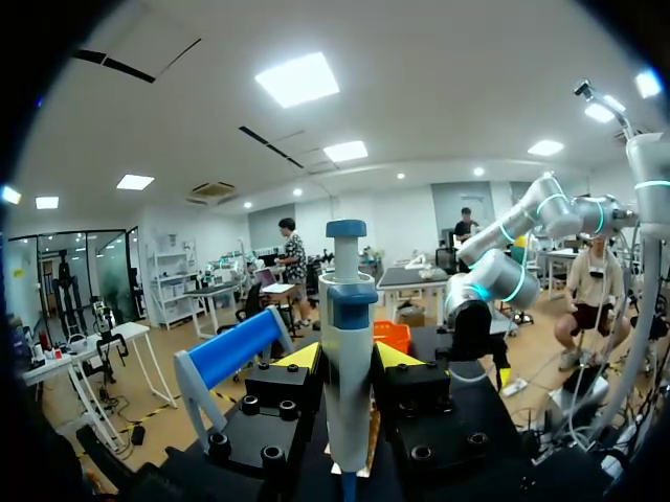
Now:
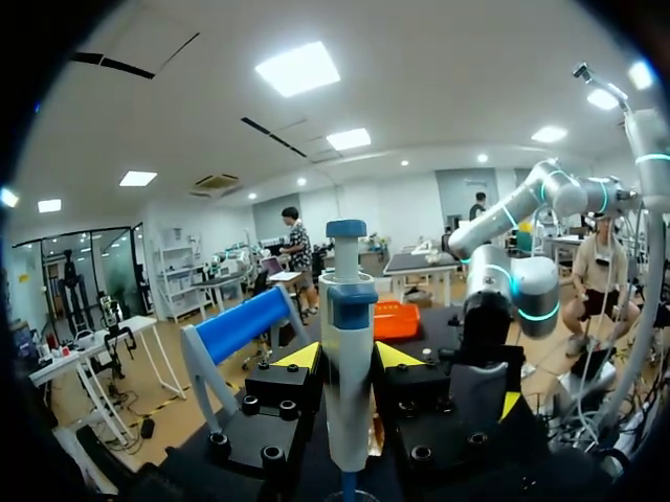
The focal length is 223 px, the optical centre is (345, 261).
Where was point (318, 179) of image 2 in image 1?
[314, 190]
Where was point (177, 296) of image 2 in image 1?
[170, 303]
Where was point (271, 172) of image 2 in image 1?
[267, 181]
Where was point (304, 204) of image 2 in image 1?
[299, 215]
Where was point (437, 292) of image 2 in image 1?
[429, 306]
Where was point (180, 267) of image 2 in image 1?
[174, 273]
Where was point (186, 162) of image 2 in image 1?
[183, 169]
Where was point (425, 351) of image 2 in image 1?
hidden
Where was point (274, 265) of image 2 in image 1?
[268, 276]
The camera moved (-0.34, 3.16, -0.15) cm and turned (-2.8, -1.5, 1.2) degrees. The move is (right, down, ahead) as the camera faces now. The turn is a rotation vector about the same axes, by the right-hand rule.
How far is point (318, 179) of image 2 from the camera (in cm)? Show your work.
In image 1: (314, 190)
Lens distortion: small
Corrected for the turn = (314, 190) rotated by (2.8, 1.5, -1.2) degrees = (318, 179)
Shift in x = 318 - 318 = 0 px, too small to triangulate
Depth ≈ 483.6 cm
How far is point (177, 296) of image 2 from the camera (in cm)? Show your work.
In image 1: (170, 303)
Lens distortion: too large to triangulate
Depth ≈ 347.6 cm
